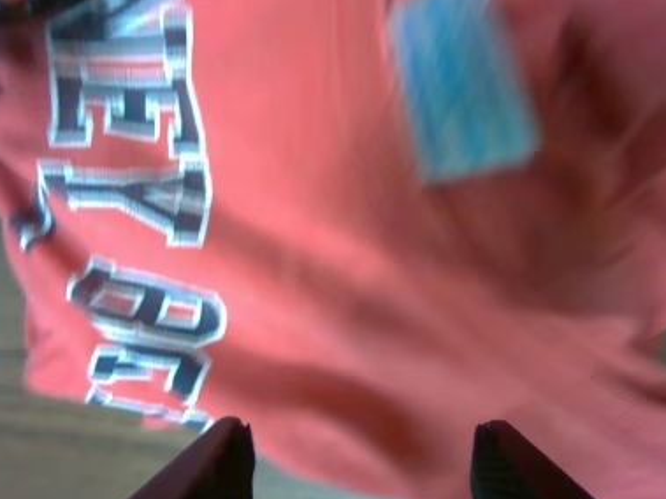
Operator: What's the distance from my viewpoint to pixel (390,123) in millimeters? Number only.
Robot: 175
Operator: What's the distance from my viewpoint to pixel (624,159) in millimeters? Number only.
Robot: 163
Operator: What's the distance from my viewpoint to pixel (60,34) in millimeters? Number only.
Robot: 194
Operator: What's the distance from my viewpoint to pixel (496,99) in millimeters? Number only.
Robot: 168
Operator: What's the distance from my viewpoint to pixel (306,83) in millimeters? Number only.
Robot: 178
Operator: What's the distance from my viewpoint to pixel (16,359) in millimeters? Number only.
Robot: 263
